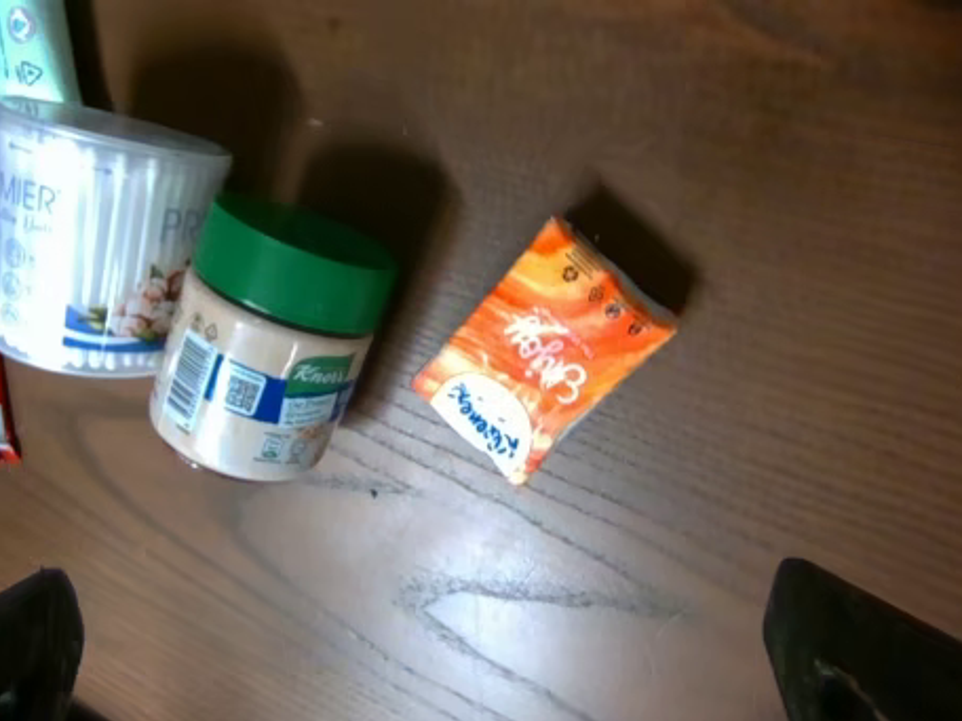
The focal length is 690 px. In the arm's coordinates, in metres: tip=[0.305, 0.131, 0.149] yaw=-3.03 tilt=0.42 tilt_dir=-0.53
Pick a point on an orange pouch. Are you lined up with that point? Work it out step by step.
Orange pouch: pixel (564, 327)
Going straight down, the gripper lands at: (552, 420)
Offset right in the image ≈ 0.002 m
Offset up in the image ≈ 0.029 m
Image right, in the arm's axes = (cos(yaw), sin(yaw)) = (cos(-3.03), sin(-3.03)) = (-0.994, -0.111)
Image up, in the arm's axes = (-sin(yaw), cos(yaw)) = (0.111, -0.994)
Move = offset right * image right + offset up * image up = 0.002 * (-0.994, -0.111) + 0.029 * (0.111, -0.994) = (0.001, -0.029) m
Target = tip + move = (0.305, 0.131) + (0.001, -0.029) = (0.306, 0.102) m
Length of the move = sqrt(0.001^2 + (-0.029)^2) = 0.029 m
Lined up (within 0.02 m)? 0.029 >= 0.02, so no
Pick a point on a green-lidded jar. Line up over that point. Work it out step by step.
Green-lidded jar: pixel (285, 287)
Going straight down, the gripper lands at: (552, 420)
Offset right in the image ≈ -0.076 m
Offset up in the image ≈ 0.041 m
Image right, in the arm's axes = (cos(yaw), sin(yaw)) = (cos(-3.03), sin(-3.03)) = (-0.994, -0.111)
Image up, in the arm's axes = (-sin(yaw), cos(yaw)) = (0.111, -0.994)
Move = offset right * image right + offset up * image up = -0.076 * (-0.994, -0.111) + 0.041 * (0.111, -0.994) = (0.080, -0.032) m
Target = tip + move = (0.305, 0.131) + (0.080, -0.032) = (0.385, 0.099) m
Length of the move = sqrt(0.080^2 + (-0.032)^2) = 0.086 m
Already lined up (within 0.02 m)? 0.086 >= 0.02, so no
